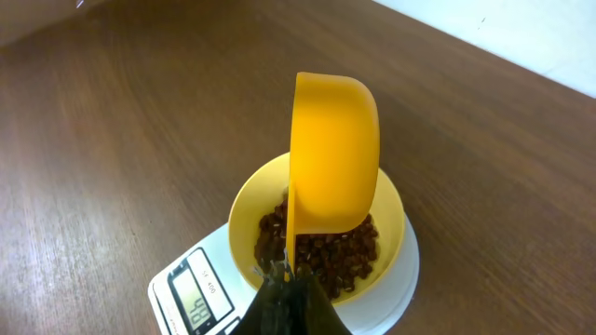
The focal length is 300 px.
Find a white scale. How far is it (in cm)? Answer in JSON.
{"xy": [201, 293], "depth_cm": 25.4}
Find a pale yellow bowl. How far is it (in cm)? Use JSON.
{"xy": [259, 195], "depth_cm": 23.9}
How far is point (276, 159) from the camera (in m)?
0.24
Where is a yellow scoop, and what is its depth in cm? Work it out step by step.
Position in the image: (333, 142)
Edges: (290, 170), (376, 174)
Size in pixels = sqrt((376 - 290)^2 + (174 - 170)^2) = 86 px
True size ≈ 3.2 cm
Depth = focal length * true size / size in pixels = 300 * 3.2 / 86 = 11.2 cm
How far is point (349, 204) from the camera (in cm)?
10.8
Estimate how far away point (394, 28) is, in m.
0.46
